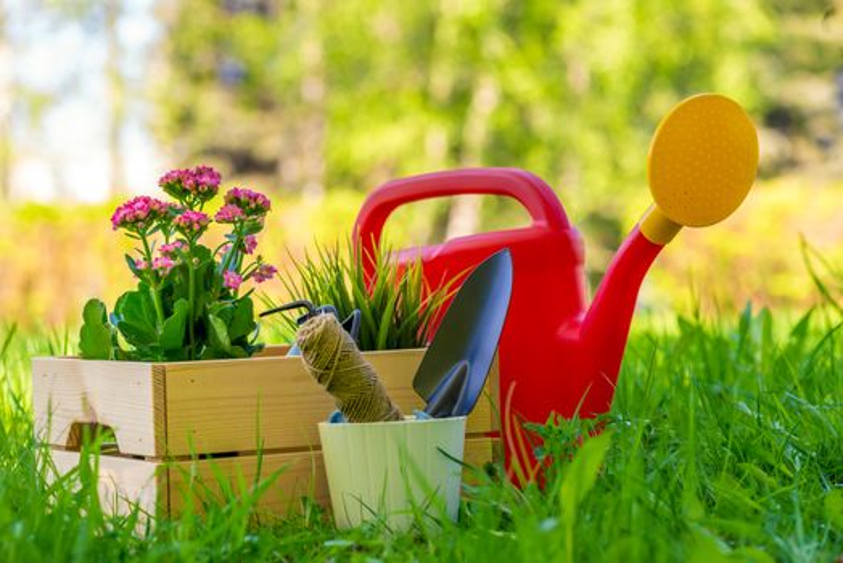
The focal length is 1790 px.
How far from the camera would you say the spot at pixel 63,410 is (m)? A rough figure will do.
1.58
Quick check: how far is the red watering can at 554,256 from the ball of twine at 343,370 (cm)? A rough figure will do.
32
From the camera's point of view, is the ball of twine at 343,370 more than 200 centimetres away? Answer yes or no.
no
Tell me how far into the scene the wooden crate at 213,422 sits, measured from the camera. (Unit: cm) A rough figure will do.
145
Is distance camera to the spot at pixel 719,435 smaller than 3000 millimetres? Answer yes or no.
yes
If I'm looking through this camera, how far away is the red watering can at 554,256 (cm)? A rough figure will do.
165
